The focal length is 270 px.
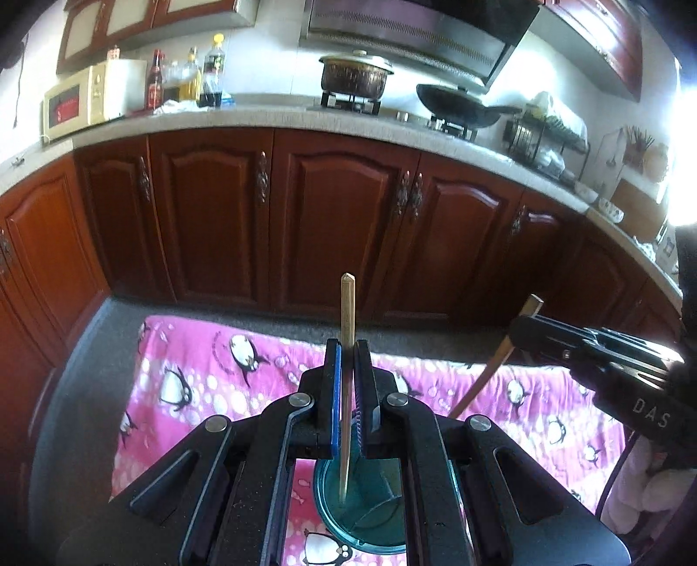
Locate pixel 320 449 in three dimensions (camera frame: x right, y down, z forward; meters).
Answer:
(-0.007, 0.047, 0.066)

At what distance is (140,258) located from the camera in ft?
2.635

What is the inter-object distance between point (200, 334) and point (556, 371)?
0.555m

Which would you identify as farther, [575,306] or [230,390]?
[575,306]

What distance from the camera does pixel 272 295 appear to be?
96.3 centimetres

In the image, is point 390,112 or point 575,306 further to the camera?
point 390,112

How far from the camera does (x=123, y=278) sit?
0.859 meters

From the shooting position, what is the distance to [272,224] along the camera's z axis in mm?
778

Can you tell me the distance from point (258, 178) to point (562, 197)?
103.8 cm

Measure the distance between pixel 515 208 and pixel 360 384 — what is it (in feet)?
3.083

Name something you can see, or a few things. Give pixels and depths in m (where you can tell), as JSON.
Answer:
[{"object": "pink penguin-print cloth", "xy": [196, 375], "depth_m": 0.274}, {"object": "pot", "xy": [355, 76], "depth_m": 0.639}, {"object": "light wooden chopstick", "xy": [347, 301], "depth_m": 0.116}, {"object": "open teal holder", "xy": [370, 514], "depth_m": 0.155}, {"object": "grey countertop", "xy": [270, 118], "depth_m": 0.563}, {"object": "microwave", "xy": [83, 102]}]

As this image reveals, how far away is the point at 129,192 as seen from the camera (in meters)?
0.635

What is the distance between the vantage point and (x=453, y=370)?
1.065ft

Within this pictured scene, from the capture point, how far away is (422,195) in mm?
737

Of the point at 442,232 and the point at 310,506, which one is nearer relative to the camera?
the point at 310,506

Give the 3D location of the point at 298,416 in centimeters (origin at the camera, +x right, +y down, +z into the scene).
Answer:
(-1.4, 4.0, 7.4)

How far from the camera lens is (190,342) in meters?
0.295

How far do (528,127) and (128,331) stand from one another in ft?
6.822
